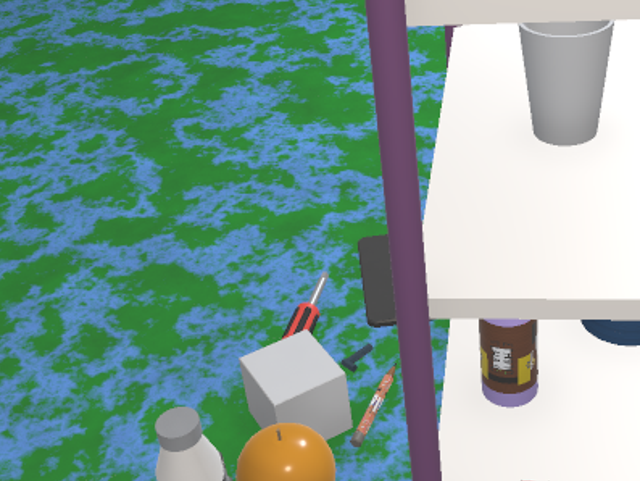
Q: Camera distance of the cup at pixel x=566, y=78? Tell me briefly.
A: 29.7 inches, roughly.
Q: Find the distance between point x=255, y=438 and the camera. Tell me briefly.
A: About 31.2 inches.
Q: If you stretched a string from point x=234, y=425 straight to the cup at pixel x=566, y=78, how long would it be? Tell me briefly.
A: ~16.2 inches
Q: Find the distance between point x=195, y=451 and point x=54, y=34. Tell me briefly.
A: About 47.2 inches apart.
